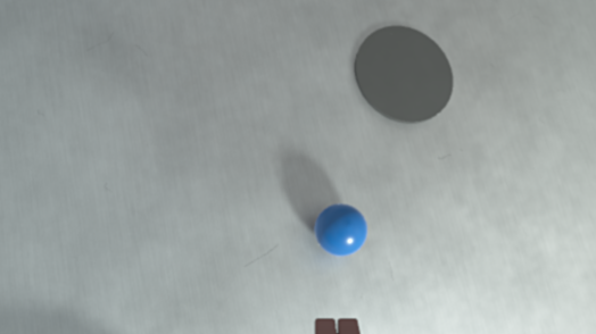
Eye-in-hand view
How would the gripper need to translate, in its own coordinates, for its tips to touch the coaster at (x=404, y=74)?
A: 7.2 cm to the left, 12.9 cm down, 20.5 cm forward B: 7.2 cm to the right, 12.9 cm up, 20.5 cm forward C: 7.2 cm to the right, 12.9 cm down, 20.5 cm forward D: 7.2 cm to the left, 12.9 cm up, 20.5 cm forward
B
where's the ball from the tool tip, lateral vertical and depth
0.9 cm to the right, 1.8 cm up, 9.5 cm forward
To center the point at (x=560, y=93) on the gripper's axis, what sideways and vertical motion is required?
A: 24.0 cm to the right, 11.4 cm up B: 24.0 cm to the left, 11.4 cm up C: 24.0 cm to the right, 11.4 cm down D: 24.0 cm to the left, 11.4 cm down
A
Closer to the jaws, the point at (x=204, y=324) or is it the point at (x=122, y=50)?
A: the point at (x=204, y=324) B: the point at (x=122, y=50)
A
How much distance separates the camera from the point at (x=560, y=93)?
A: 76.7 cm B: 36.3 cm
B
